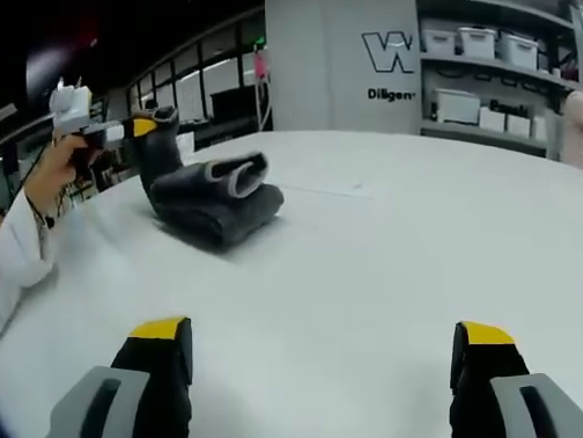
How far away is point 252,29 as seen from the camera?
2960mm

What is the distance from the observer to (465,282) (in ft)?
0.544

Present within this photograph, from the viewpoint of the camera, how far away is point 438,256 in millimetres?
202

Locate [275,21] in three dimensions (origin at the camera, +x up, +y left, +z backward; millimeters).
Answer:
(2267, 248, -2158)

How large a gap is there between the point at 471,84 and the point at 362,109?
1.220m

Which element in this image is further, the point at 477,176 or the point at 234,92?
the point at 234,92

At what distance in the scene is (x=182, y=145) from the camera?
0.755 metres

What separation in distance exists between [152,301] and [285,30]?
2960 millimetres

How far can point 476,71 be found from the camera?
60.22 inches

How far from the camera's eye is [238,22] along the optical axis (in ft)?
9.764

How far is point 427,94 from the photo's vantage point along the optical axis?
192.5 centimetres

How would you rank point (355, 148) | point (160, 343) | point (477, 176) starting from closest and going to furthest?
point (160, 343), point (477, 176), point (355, 148)

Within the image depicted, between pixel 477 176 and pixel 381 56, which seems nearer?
pixel 477 176

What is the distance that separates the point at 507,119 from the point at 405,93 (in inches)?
42.35

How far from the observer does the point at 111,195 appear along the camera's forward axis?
0.556 metres

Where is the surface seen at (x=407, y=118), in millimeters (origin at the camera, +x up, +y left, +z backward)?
(1031, -1175, -2163)

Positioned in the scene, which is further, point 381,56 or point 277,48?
point 277,48

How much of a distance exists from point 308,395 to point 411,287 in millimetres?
117

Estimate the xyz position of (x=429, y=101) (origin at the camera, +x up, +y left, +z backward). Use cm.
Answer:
(117.0, -134.6, -194.7)

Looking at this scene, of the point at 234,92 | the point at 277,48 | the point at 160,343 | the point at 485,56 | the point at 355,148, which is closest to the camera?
the point at 160,343

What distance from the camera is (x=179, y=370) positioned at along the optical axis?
7.5cm

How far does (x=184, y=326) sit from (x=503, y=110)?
277.1 centimetres

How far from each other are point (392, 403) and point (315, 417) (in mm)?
43
